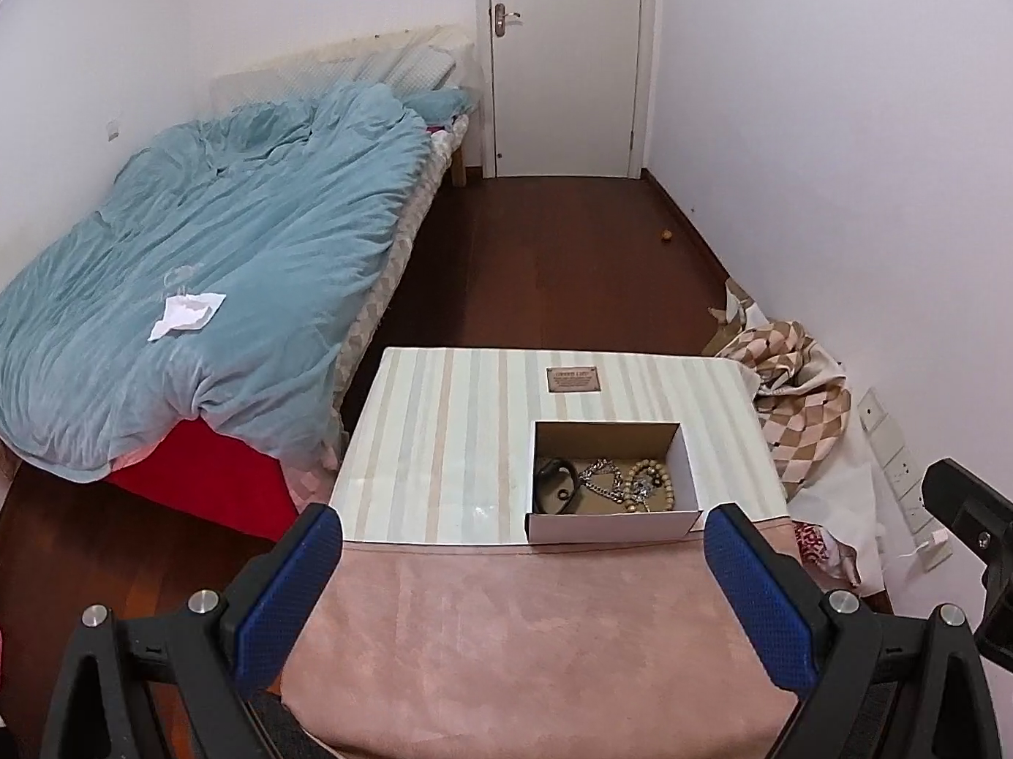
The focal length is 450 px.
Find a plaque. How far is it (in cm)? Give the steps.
Location: (572, 379)
Edge pixels: (548, 380), (598, 378)
Span in the image = sqrt((598 - 548)^2 + (380 - 378)^2) = 50 px
True span ≈ 7.5 cm
Distance = focal length * true span / span in the image = 450 * 7.5 / 50 = 67.5 cm
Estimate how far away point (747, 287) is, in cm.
142.2
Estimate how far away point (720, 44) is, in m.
1.25
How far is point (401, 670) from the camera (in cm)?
36.5
